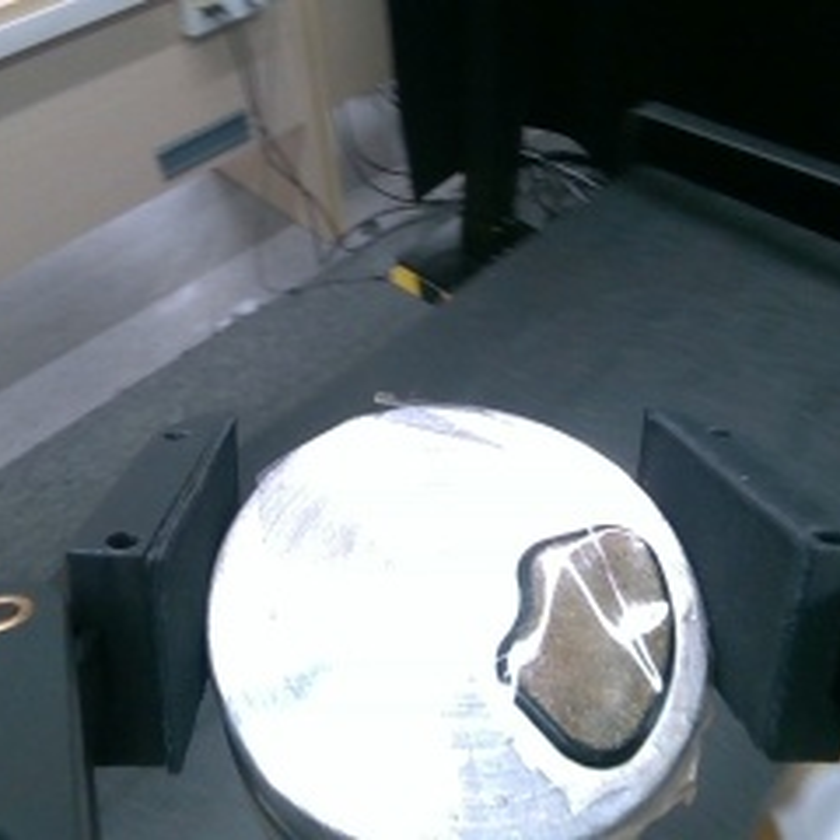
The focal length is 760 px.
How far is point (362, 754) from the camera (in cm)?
7.2
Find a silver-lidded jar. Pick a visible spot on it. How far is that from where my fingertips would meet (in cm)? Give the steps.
Where the fingertips would meet: at (429, 464), depth ~ 11.2 cm
Silver-lidded jar: at (460, 631), depth ~ 7.7 cm
Ahead = object depth - fingertip depth = 7.7 - 11.2 = -3.5 cm
Right of the fingertips ~ 0.0 cm
Down from the fingertips ~ 1.5 cm
Distance = sqrt(ahead**2 + right**2 + down**2) = sqrt((-3.5)**2 + 0.0**2 + 1.5**2) = 3.8 cm
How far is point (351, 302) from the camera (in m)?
1.867
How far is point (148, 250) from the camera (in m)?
2.076
